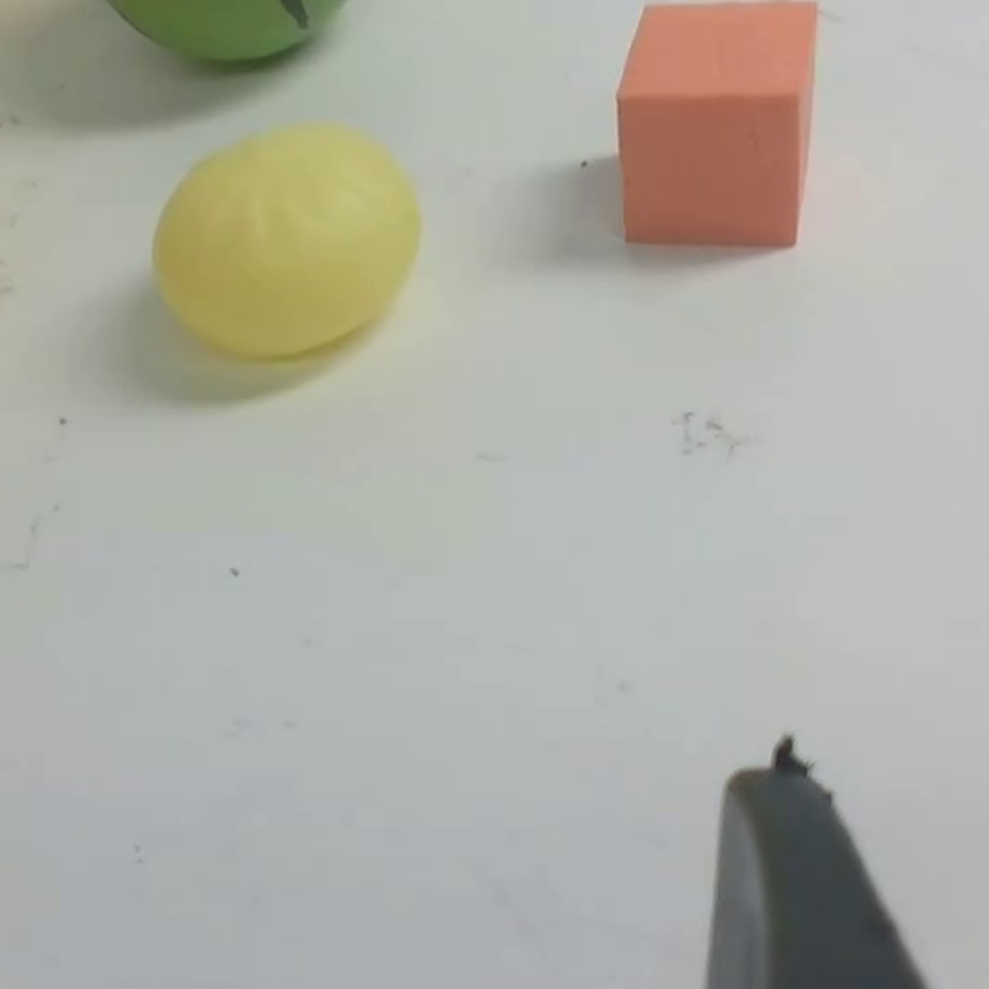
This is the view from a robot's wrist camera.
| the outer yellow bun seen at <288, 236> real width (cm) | 5.2 |
